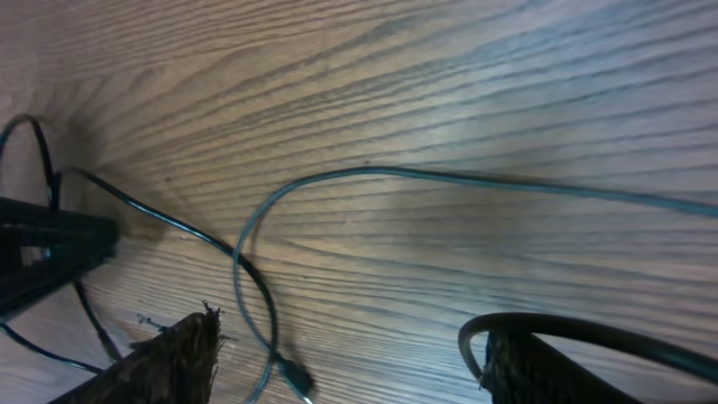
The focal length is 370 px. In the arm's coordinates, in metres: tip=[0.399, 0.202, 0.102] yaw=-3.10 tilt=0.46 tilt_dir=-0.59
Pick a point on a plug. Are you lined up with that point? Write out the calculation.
Plug: pixel (295, 374)
Going straight down, the gripper lands at: (432, 236)
Offset right in the picture ≈ -0.086 m
Offset up in the picture ≈ -0.104 m
Picture right, in the arm's axes = (cos(yaw), sin(yaw)) = (cos(-3.10), sin(-3.10)) = (-0.999, -0.042)
Picture up, in the arm's axes = (-sin(yaw), cos(yaw)) = (0.042, -0.999)
Move = offset right × picture right + offset up × picture up = -0.086 × (-0.999, -0.042) + (-0.104) × (0.042, -0.999) = (0.082, 0.108) m
New position = tip + move = (0.399, 0.202) + (0.082, 0.108) = (0.481, 0.310) m
Distance to move = √(0.082² + 0.108²) = 0.136 m
Lined up (within 0.02 m)? 0.136 ≥ 0.02, so no
